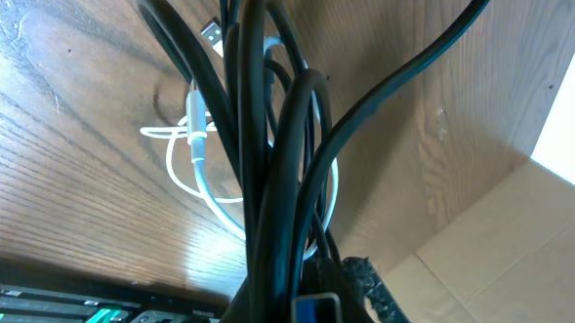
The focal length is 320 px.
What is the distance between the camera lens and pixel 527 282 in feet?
2.346

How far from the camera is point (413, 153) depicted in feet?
1.577

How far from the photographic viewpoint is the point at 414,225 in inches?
27.95

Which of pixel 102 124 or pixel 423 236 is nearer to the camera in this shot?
pixel 102 124

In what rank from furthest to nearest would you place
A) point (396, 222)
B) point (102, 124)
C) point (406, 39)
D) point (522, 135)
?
point (522, 135) > point (396, 222) > point (406, 39) > point (102, 124)

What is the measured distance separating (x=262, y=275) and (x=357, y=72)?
0.924 ft

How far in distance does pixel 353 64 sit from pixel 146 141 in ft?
0.646

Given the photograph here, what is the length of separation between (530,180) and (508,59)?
538mm

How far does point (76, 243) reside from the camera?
277 mm

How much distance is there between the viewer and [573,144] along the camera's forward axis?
70.3 centimetres

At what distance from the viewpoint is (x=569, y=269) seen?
2.287 feet

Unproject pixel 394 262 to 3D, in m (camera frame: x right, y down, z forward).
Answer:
(0.282, 0.264, 0.821)

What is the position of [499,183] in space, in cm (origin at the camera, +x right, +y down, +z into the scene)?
(57.9, 6.1, 84.5)

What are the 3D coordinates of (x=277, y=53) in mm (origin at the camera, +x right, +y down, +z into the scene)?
(-8, -87, 256)

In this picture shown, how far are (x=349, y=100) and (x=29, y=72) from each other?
25.9 cm

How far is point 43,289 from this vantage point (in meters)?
0.267

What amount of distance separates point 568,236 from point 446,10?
28.79 inches

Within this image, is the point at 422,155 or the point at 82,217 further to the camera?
the point at 422,155

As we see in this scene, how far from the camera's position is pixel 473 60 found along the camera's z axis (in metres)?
0.402

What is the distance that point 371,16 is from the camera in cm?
27.6

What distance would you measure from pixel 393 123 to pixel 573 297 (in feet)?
2.170

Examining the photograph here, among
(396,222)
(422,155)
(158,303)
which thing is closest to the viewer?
(158,303)

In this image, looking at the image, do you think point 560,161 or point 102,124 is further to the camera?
point 560,161
